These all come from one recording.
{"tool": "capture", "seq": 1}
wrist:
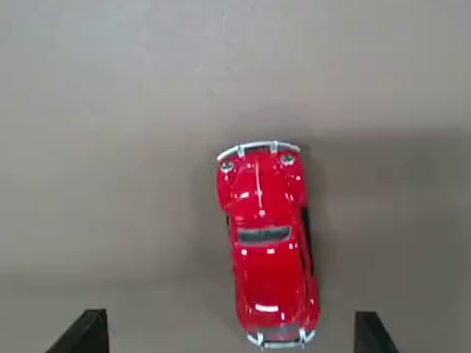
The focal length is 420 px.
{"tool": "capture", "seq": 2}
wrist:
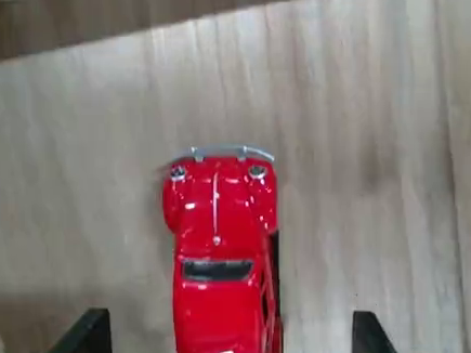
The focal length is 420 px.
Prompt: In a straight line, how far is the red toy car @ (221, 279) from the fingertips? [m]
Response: 0.02 m

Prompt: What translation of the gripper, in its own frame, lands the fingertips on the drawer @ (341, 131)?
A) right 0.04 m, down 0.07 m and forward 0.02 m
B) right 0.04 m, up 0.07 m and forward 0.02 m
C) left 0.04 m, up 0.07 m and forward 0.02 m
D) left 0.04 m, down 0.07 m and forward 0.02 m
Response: B

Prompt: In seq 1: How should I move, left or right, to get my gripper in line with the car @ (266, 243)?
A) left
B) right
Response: B

